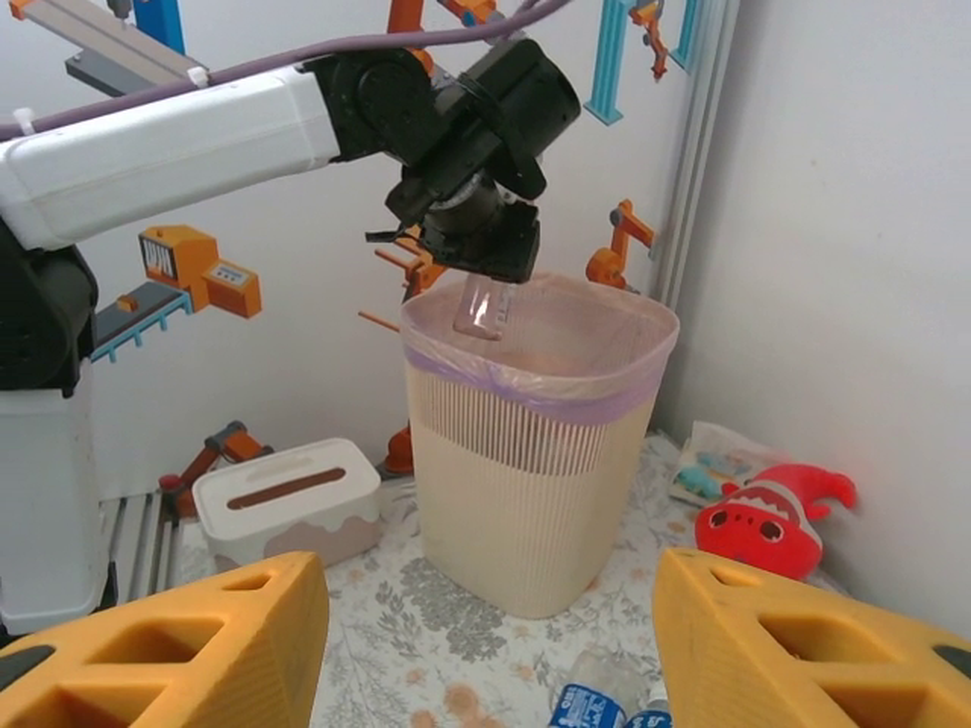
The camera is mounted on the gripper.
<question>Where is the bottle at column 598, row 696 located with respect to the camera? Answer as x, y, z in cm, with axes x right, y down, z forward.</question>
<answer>9.3, 27.8, 49.4</answer>
